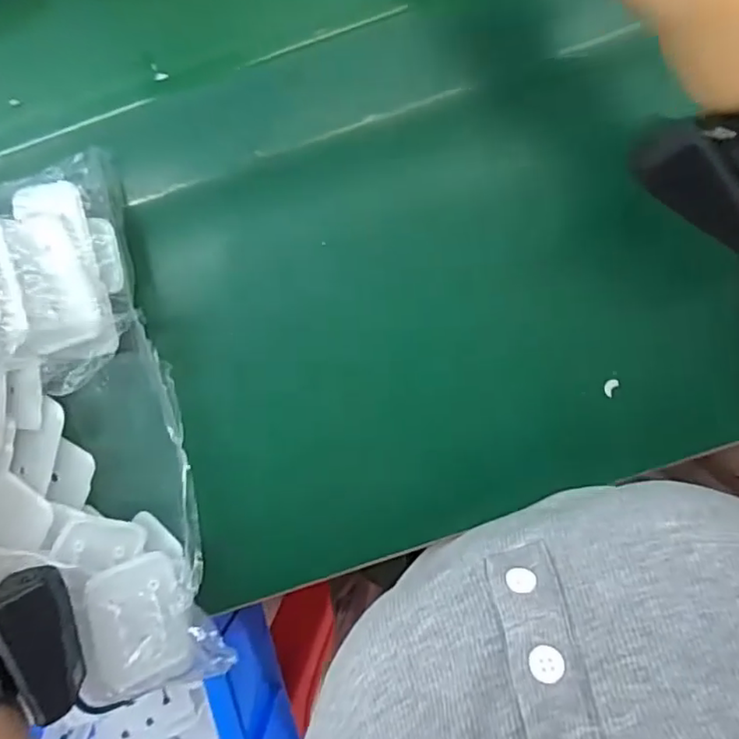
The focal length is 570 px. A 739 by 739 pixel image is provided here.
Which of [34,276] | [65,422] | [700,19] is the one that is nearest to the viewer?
[700,19]

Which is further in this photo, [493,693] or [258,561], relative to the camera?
[258,561]

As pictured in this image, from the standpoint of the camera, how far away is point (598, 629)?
0.204m

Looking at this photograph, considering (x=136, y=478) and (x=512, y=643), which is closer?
(x=512, y=643)

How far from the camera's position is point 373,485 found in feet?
1.205

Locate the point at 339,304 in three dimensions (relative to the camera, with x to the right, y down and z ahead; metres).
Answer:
(-0.018, -0.043, 0.361)

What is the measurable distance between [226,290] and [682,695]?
0.280 metres

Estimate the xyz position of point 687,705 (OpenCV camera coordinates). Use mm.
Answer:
(96, 100, 177)

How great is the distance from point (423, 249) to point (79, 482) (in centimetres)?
24.9

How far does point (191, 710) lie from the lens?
61.3cm

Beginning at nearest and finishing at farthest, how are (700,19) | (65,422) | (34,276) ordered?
(700,19) < (34,276) < (65,422)

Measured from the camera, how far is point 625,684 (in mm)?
190

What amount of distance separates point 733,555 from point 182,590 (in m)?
0.279

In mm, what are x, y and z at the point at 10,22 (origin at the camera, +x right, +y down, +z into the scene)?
(-208, -203, 331)

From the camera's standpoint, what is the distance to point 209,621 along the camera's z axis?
35.1cm

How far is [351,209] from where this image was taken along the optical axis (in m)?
0.356

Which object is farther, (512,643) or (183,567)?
(183,567)

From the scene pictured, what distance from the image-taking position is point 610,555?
22.1cm

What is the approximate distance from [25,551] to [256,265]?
0.195m

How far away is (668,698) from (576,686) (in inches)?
1.08

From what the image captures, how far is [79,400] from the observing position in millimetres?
340

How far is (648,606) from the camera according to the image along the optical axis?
203mm

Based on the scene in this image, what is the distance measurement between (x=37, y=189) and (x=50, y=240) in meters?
0.030
